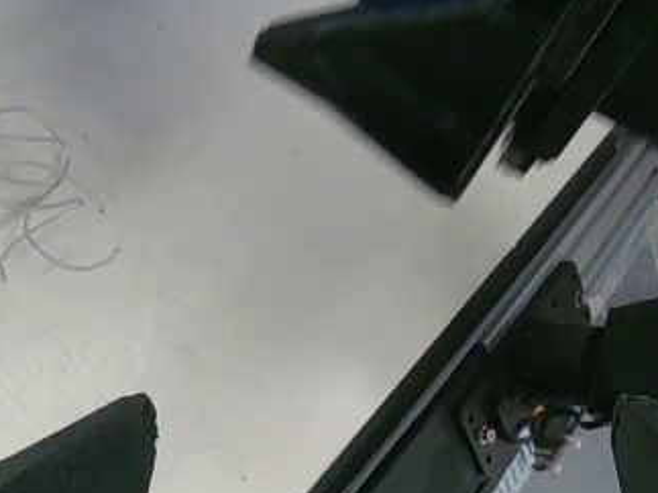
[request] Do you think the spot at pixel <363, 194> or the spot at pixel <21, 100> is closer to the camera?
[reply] The spot at pixel <21, 100>
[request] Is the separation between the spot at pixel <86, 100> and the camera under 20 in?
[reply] Yes
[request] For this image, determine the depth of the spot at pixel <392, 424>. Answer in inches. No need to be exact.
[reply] 20 in
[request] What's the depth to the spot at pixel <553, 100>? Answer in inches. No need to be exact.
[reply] 9 in
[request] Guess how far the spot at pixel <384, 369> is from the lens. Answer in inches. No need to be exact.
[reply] 20 in
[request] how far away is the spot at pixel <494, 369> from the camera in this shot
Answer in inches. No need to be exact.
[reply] 23 in
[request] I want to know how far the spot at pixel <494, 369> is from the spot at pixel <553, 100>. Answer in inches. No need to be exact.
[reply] 15 in
